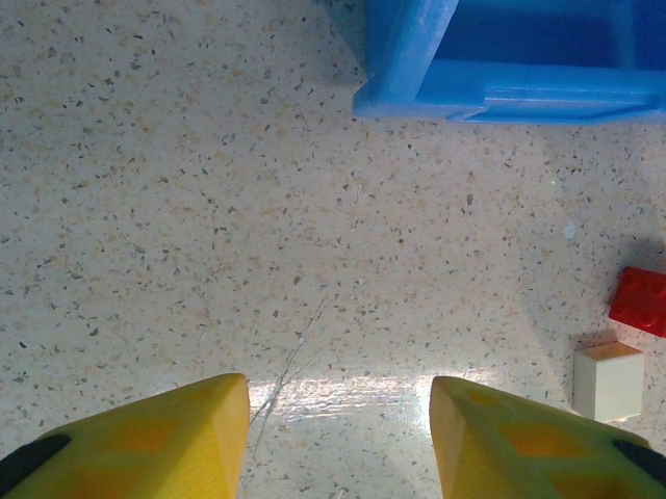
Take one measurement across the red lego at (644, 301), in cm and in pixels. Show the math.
Actual size ≈ 3.0 cm
Opposite edges: (636, 326), (655, 272)
Apparent size = sqrt((655 - 636)^2 + (326 - 272)^2) = 57 px
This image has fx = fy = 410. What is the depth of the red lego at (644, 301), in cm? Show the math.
Depth = focal length * actual size / apparent size = 410 * 3.0 / 57 = 21.6 cm
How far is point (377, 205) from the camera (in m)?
0.19
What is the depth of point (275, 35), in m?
0.17
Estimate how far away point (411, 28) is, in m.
0.11
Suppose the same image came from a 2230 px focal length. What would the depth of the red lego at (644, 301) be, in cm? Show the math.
Depth = focal length * actual size / apparent size = 2230 * 3.0 / 57 = 117.4 cm
